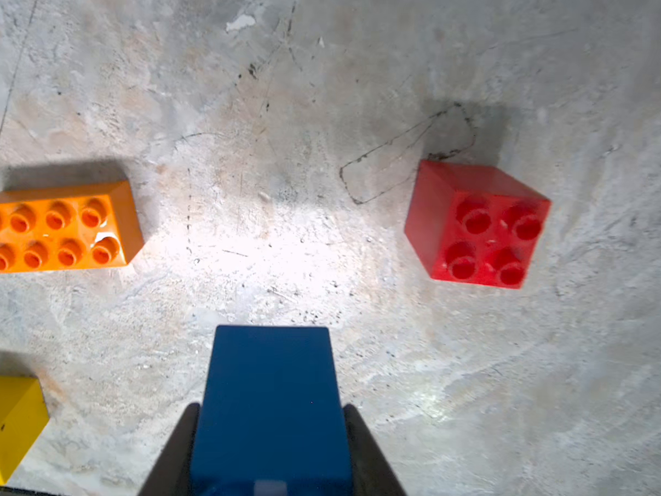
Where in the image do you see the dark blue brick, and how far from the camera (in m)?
[269,380], 0.090 m

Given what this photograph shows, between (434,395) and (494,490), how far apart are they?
0.082 meters

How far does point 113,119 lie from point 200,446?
130 millimetres

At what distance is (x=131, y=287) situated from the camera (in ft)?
0.581

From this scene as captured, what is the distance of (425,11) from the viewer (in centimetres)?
13.9

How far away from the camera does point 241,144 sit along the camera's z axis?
0.500ft

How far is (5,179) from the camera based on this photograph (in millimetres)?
148

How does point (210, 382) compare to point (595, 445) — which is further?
point (595, 445)

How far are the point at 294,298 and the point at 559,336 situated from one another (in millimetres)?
130

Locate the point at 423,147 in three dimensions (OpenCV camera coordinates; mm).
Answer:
(37, -40, 161)

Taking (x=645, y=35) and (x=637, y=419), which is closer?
(x=645, y=35)

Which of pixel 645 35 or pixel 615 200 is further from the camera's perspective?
pixel 615 200

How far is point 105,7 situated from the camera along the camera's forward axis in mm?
124

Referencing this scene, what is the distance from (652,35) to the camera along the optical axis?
0.495 ft

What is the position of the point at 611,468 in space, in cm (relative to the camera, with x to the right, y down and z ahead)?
(15.3, 11.4, 25.0)

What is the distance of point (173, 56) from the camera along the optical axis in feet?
0.441

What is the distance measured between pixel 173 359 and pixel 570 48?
0.727 ft

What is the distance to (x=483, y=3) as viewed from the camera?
5.50 inches
